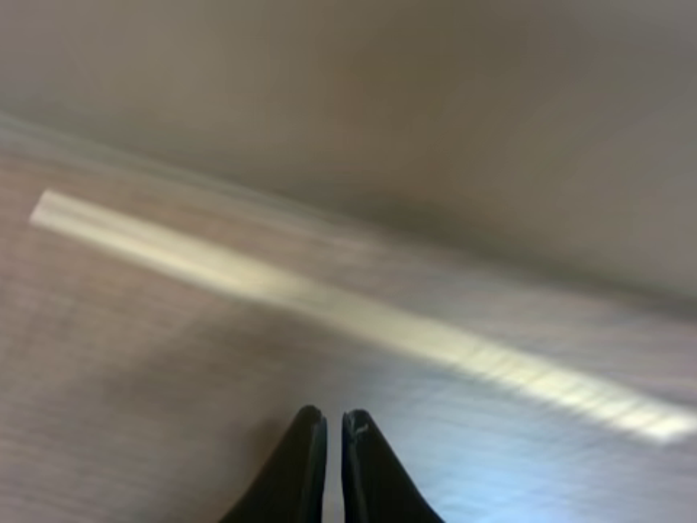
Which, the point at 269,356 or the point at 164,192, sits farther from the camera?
the point at 164,192

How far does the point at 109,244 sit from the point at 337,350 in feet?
0.324

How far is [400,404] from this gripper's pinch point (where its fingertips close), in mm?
69

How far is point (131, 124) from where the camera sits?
17.9 cm

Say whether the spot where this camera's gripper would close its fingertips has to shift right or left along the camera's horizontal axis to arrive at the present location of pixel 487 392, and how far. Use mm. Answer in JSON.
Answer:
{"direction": "right", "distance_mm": 51}

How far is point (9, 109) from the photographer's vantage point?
0.639ft

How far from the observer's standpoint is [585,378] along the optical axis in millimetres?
165

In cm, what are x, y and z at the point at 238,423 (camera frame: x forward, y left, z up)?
(15.6, 3.7, -5.4)

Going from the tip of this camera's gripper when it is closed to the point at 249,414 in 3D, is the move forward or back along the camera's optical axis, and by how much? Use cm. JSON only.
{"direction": "forward", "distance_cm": 6.2}

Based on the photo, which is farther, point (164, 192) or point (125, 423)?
point (164, 192)

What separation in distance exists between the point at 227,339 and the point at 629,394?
14.1 cm

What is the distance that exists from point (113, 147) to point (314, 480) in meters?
0.169

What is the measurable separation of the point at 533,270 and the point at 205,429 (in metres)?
0.129

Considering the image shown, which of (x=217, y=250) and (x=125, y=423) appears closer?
(x=125, y=423)

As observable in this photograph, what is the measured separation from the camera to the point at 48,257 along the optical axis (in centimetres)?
17.9

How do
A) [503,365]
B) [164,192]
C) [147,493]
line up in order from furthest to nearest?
[164,192], [503,365], [147,493]

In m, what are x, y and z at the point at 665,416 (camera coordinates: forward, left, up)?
(0.160, -0.107, -0.052)

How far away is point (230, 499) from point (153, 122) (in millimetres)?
135

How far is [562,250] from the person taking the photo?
165mm

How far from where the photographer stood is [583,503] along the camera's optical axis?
148 mm

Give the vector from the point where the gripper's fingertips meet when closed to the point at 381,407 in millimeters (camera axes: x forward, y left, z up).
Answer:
(64, -15, -15)

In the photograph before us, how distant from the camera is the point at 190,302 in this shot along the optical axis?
173mm

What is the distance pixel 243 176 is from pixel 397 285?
73 millimetres

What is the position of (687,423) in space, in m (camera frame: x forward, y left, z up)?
(0.160, -0.114, -0.054)

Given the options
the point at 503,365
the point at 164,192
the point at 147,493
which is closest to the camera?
the point at 147,493

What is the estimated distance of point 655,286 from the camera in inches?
6.55

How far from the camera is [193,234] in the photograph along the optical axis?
184 millimetres
